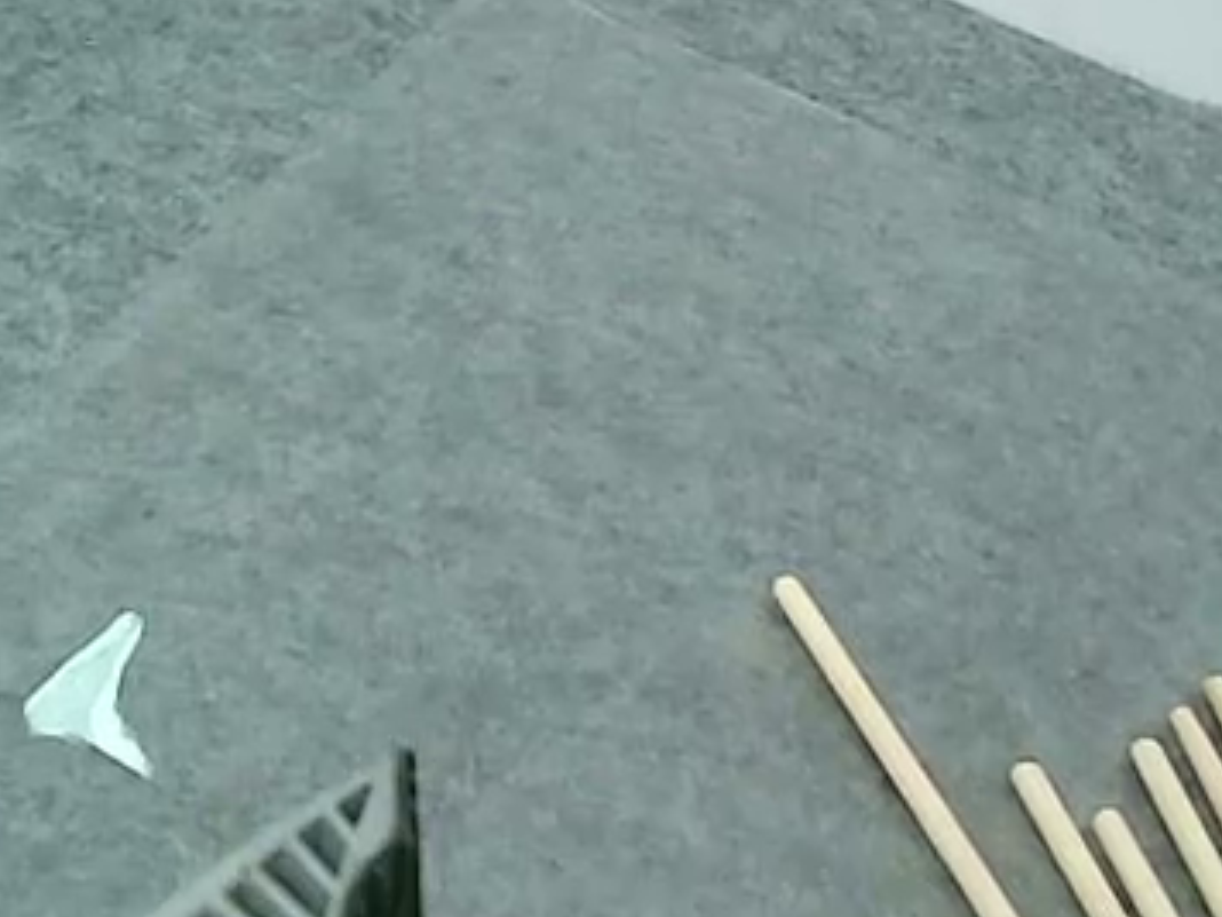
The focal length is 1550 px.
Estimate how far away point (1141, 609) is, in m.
0.311
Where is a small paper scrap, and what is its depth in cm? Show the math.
Location: (94, 695)
Endpoints: (25, 699), (121, 694)
Size in the image = √((121 − 25)² + (699 − 694)²) = 96 px
True size ≈ 1.5 cm
Distance from the camera = focal length × true size ÷ size in the image = 1550 × 1.5 ÷ 96 = 24.2 cm
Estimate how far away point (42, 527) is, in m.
0.267
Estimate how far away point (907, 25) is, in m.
0.431
